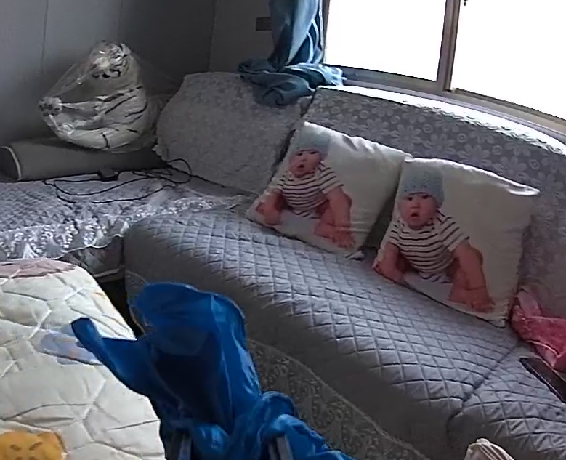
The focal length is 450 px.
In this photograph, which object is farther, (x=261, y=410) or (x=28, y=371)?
(x=28, y=371)

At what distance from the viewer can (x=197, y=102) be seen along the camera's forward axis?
196.6 centimetres

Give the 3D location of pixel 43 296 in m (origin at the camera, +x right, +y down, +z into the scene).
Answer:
(-0.273, 0.067, 0.454)

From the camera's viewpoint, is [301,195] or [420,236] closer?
[420,236]

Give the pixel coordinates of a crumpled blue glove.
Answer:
(219, 397)

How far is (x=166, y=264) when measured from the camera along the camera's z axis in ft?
3.54

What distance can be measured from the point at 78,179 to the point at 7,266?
3.822 ft

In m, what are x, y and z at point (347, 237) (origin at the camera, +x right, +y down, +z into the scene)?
(0.176, 0.019, 1.219)

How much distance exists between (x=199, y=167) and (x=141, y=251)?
2.650ft

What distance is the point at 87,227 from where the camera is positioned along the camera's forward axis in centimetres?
116.2

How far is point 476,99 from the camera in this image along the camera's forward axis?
1.64 m

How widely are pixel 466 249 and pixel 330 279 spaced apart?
34.9cm

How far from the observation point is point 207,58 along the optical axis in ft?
7.95

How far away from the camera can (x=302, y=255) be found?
1.15 metres

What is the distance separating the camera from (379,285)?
105.1 cm

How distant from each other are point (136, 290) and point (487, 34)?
1.65m

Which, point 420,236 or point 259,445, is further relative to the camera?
point 420,236

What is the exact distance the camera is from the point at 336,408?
0.73 m
